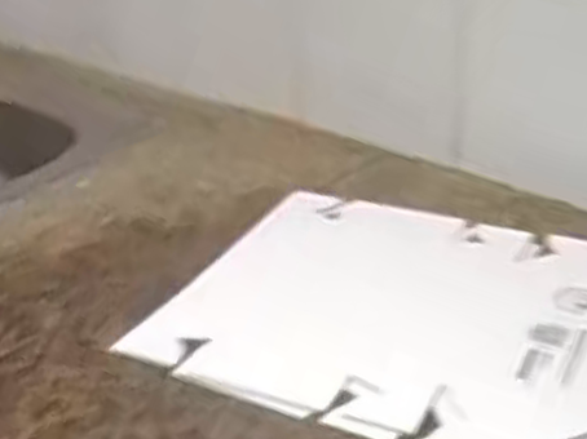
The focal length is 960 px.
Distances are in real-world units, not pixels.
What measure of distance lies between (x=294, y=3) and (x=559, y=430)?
545 mm

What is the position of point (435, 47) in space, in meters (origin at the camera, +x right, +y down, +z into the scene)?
(0.132, -0.161, 0.917)

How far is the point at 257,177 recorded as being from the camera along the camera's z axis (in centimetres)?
93.2

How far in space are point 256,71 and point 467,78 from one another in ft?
0.771

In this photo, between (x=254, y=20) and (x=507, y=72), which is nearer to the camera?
(x=507, y=72)

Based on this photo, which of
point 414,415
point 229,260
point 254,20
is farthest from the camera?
point 254,20

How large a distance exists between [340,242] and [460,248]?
99 mm

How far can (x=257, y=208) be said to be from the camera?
2.871 feet

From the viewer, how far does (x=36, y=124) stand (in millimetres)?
1362

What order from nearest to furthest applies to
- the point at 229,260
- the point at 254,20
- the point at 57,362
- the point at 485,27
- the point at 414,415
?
1. the point at 414,415
2. the point at 57,362
3. the point at 229,260
4. the point at 485,27
5. the point at 254,20

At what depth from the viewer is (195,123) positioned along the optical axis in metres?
1.032

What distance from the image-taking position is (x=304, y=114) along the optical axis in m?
1.025

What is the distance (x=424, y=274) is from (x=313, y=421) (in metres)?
0.197

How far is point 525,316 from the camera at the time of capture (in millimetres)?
695

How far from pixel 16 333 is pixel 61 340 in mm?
39

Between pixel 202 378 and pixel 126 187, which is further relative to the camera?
pixel 126 187

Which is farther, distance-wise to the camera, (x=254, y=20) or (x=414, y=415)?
(x=254, y=20)

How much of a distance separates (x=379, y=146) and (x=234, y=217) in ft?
0.657

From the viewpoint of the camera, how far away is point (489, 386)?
62.4 centimetres

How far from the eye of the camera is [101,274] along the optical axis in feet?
2.541

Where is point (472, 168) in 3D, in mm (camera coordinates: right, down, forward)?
(171, -48, 932)

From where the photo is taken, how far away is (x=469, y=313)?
706mm

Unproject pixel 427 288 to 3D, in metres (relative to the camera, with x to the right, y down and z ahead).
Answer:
(0.103, 0.053, 0.742)
